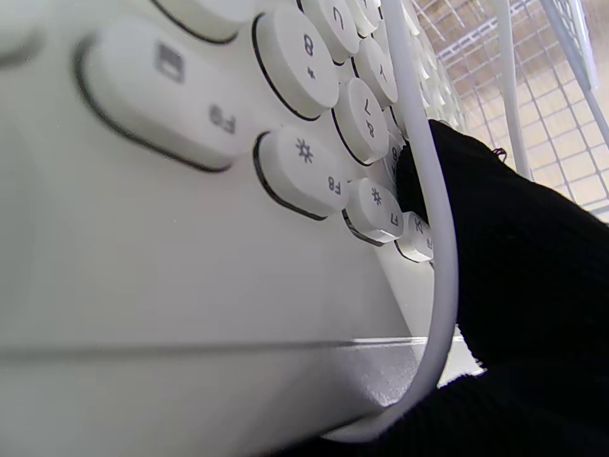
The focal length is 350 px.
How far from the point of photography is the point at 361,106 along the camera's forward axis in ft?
0.31

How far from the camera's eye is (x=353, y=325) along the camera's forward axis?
0.08 metres

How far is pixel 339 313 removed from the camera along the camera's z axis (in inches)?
2.93

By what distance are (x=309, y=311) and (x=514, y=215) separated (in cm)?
4.5

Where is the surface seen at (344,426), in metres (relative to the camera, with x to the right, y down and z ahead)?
(0.008, 0.039, 0.068)

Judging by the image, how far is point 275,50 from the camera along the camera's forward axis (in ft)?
0.23

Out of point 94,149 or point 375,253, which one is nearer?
point 94,149

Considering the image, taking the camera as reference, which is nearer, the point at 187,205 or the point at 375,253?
the point at 187,205

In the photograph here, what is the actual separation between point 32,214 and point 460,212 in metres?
0.07

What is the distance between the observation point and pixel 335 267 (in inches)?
3.03

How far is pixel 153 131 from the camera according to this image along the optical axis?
4.9 centimetres

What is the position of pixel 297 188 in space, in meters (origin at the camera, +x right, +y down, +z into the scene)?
(-0.001, -0.008, 0.067)

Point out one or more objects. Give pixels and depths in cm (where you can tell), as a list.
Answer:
- white cable [438, 254]
- keyboard [156, 209]: 5.1 cm

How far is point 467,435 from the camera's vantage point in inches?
1.93

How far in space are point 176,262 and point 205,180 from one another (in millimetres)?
14

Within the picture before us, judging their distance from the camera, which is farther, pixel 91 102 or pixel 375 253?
pixel 375 253

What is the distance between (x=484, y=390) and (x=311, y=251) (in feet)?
0.13

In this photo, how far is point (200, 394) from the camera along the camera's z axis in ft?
0.17
